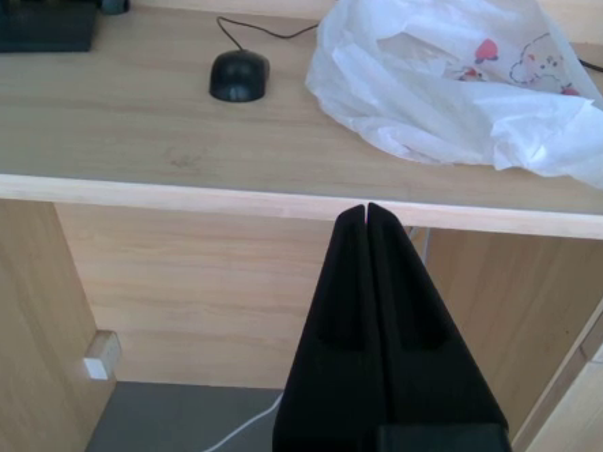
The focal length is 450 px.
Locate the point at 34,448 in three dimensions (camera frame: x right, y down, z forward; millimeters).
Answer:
(-520, 436, 894)

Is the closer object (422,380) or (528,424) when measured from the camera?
(422,380)

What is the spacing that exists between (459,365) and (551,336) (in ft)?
1.333

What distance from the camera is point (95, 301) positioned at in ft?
3.449

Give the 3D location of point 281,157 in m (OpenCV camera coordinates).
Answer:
(-0.014, -0.049, 0.319)

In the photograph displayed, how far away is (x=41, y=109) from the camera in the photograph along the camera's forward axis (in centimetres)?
37.8

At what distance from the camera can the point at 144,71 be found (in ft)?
1.519

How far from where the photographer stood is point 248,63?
411 millimetres

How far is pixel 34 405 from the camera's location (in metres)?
0.885

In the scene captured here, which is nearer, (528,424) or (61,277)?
(528,424)

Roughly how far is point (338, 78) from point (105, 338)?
0.971 m

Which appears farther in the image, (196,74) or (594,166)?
(196,74)

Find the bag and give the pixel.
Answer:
(471, 79)

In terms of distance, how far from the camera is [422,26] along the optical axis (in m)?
0.520

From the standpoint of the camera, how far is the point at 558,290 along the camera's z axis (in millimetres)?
397

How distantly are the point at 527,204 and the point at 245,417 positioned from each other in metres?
1.041

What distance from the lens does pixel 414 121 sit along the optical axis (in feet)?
1.016

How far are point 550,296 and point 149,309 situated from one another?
882 mm
